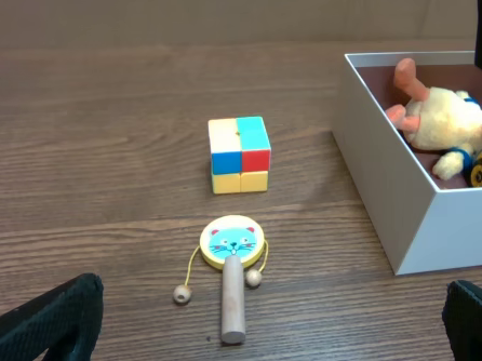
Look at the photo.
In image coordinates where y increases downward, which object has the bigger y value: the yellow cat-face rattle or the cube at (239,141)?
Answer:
The yellow cat-face rattle
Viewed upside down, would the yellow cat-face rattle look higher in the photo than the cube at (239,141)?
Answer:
Yes
